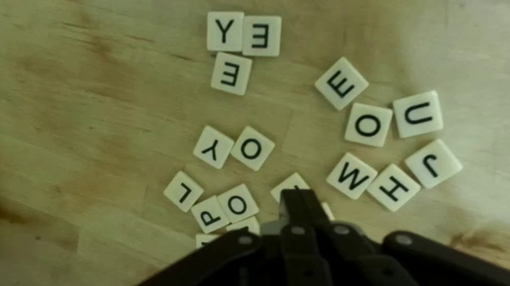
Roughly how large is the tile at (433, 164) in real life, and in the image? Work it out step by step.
Real span ≈ 1.9 cm
Opposite edges: (423, 147), (444, 180)
Span in pixels = sqrt((444 - 423)^2 + (180 - 147)^2) = 39 px
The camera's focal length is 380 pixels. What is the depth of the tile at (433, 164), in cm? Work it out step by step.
Distance from the camera = focal length * real span / span in pixels = 380 * 1.9 / 39 = 18.5 cm
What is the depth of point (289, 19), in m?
0.184
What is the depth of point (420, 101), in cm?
17.5
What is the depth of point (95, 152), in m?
0.237
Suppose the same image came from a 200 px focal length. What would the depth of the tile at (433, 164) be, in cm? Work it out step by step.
Distance from the camera = focal length * real span / span in pixels = 200 * 1.9 / 39 = 9.7 cm
